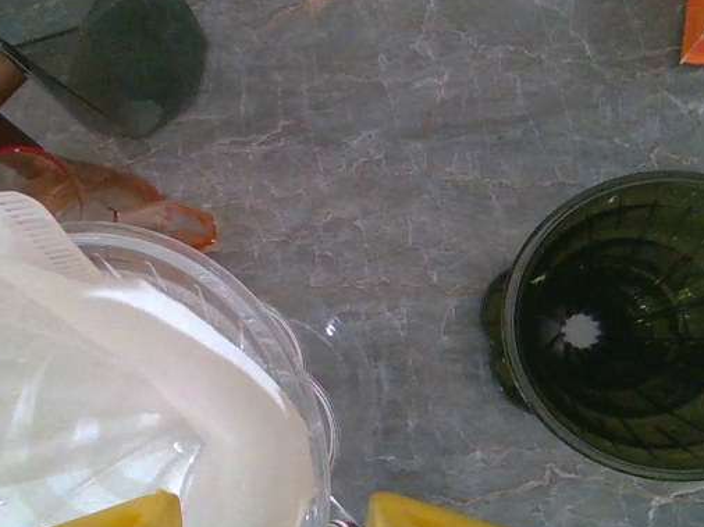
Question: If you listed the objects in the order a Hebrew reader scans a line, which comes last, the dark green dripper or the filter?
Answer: the filter

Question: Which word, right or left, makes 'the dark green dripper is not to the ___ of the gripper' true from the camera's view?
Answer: left

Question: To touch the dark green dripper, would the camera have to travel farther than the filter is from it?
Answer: yes

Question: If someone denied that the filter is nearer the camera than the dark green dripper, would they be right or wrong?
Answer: wrong

